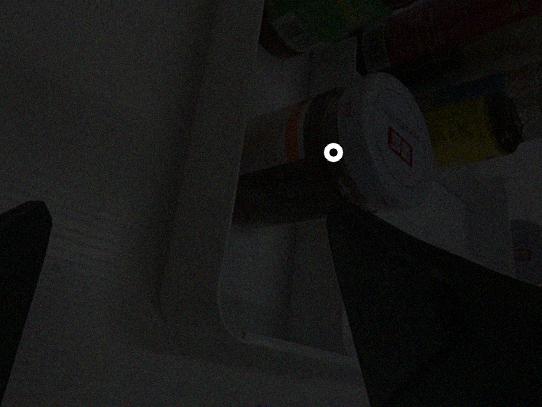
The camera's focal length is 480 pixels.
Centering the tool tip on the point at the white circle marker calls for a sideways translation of 6.0 centimetres right.
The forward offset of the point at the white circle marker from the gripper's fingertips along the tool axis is 4.7 centimetres.
